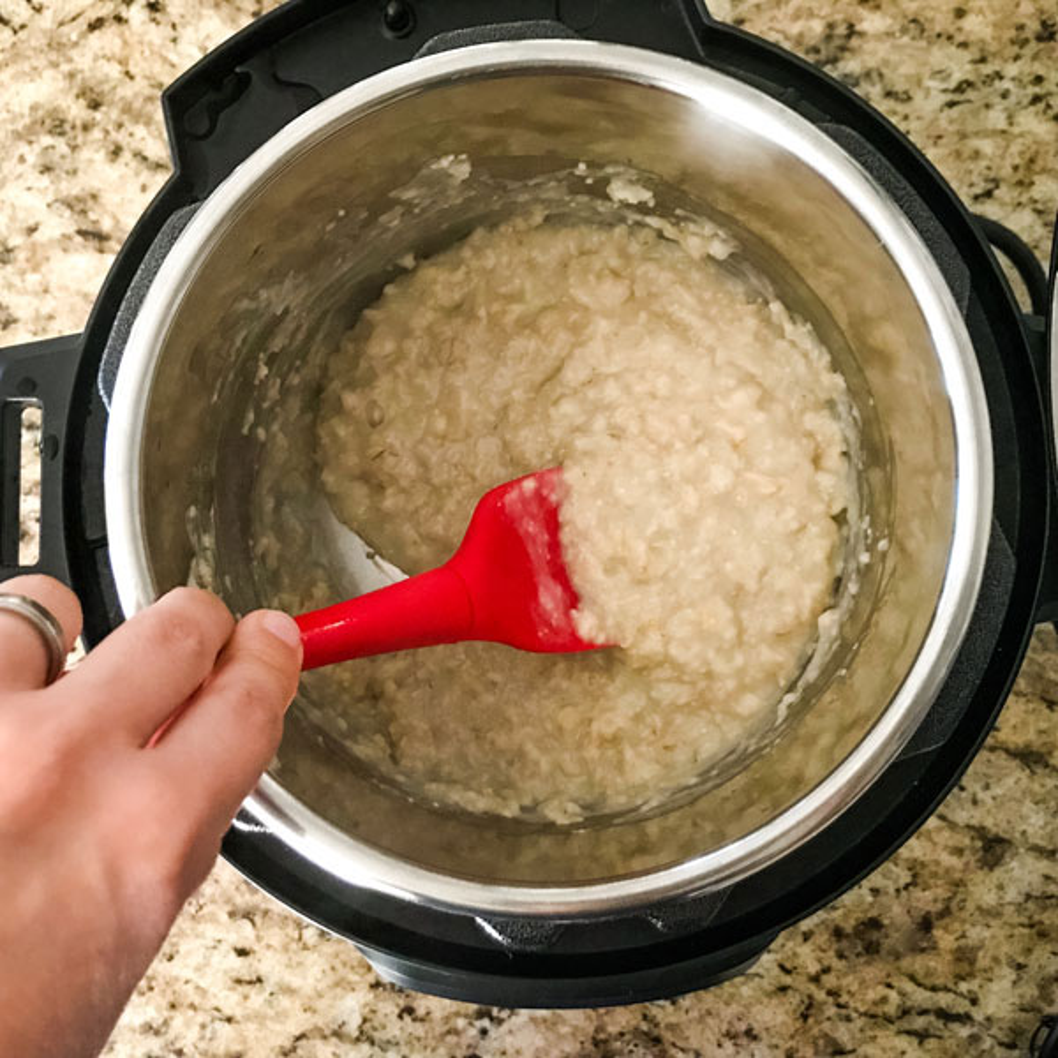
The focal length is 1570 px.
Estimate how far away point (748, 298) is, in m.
0.526
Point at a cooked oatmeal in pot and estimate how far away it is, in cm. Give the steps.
Position in the image: (637, 512)
Edge pixels: (568, 819), (605, 226)
Span in pixels = √((605 − 568)² + (819 − 226)²) = 594 px
True span ≈ 19.4 cm
Distance from the camera = focal length × true span ÷ span in pixels = 1570 × 19.4 ÷ 594 = 51.3 cm
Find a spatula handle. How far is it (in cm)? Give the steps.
Position in the image: (390, 619)
Edge pixels: (302, 642), (469, 598)
Span in pixels = √((469 − 302)² + (642 − 598)²) = 173 px
True span ≈ 5.1 cm
Distance from the camera = focal length × true span ÷ span in pixels = 1570 × 5.1 ÷ 173 = 46.3 cm
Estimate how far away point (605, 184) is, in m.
0.515
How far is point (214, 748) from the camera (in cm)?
34.4
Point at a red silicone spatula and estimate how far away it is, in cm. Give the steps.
Position in the image: (469, 588)
Edge pixels: (304, 662), (561, 549)
Span in pixels = √((561 − 304)² + (662 − 549)²) = 281 px
True span ≈ 8.8 cm
Distance from the camera = focal length × true span ÷ span in pixels = 1570 × 8.8 ÷ 281 = 49.2 cm
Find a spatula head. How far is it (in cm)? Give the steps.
Position in the image: (521, 566)
Edge pixels: (510, 482), (531, 649)
Span in pixels = √((531 − 510)² + (649 − 482)²) = 168 px
True span ≈ 5.4 cm
Distance from the camera = focal length × true span ÷ span in pixels = 1570 × 5.4 ÷ 168 = 50.5 cm
